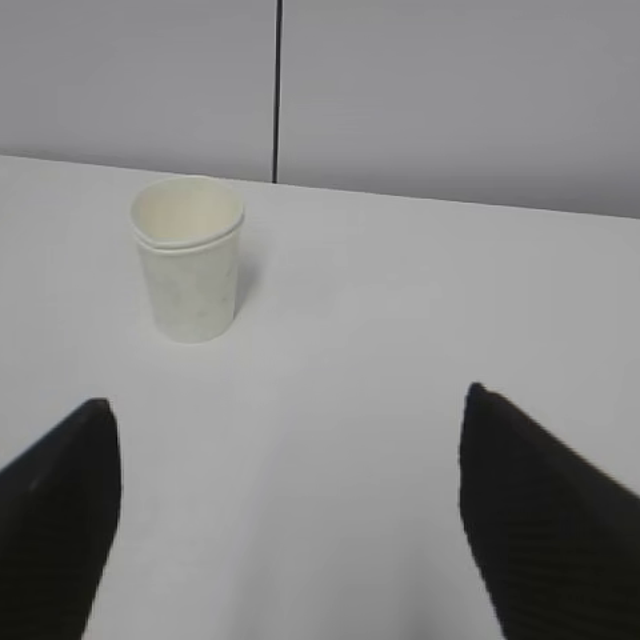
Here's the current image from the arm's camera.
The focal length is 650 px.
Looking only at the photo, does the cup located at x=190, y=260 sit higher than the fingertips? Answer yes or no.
Yes.
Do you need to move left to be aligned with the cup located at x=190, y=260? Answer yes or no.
Yes.
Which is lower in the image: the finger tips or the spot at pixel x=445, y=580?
The spot at pixel x=445, y=580.
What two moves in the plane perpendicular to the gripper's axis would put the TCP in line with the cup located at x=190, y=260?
Left 5.4 centimeters; down 6.4 centimeters.
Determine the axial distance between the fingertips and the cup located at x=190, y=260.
25.3 centimeters.
